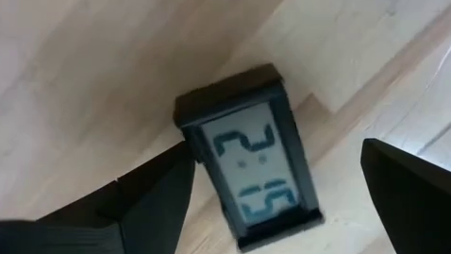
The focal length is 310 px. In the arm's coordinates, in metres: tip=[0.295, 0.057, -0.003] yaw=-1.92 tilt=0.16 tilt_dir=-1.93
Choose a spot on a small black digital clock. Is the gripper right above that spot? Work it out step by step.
Small black digital clock: at (250, 163)
Spot straight below the gripper: (286, 156)
Offset right in the image ≈ -0.014 m
Offset up in the image ≈ 0.002 m
Image right, in the arm's axes = (cos(yaw), sin(yaw)) = (cos(-1.92), sin(-1.92)) = (-0.342, -0.940)
Image up, in the arm's axes = (-sin(yaw), cos(yaw)) = (0.940, -0.342)
Move = offset right · image right + offset up · image up = -0.014 · (-0.342, -0.940) + 0.002 · (0.940, -0.342) = (0.007, 0.012) m
Goal = tip + move = (0.295, 0.057) + (0.007, 0.012) = (0.302, 0.069) m
Distance to move = √(0.007² + 0.012²) = 0.014 m
Lined up (within 0.02 m)? 0.014 < 0.02, so yes
